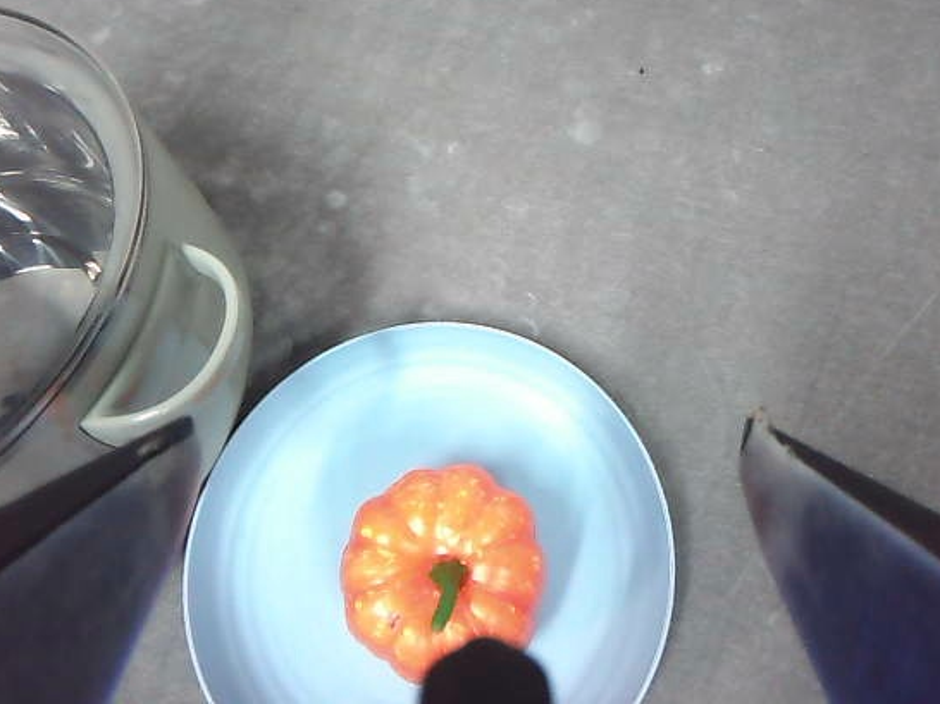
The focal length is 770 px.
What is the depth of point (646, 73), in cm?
45.8
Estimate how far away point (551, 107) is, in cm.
45.1
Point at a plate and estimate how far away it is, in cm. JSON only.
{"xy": [427, 395], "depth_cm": 36.9}
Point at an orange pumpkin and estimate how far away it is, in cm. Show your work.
Position in the image: (443, 565)
Opposite edges: (344, 600), (535, 536)
Apparent span = sqrt((535 - 344)**2 + (600 - 536)**2) = 201 px
Real span ~ 7.3 cm
Depth = focal length * real span / apparent span = 770 * 7.3 / 201 = 28.0 cm
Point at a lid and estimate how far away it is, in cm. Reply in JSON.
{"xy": [24, 154], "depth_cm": 35.0}
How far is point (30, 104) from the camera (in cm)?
32.5
